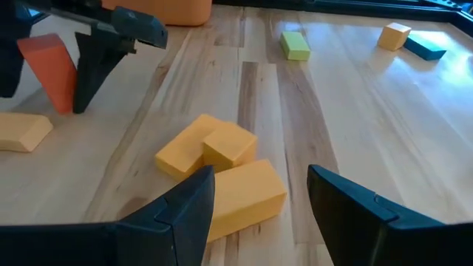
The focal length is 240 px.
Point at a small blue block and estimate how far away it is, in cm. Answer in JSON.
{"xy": [421, 46], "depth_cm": 35.8}
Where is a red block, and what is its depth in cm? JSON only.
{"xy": [43, 49], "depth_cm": 18.9}
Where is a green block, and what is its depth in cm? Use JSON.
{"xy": [294, 45], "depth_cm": 32.7}
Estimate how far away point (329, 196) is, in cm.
8.4
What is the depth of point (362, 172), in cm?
19.9
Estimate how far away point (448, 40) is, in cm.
41.7
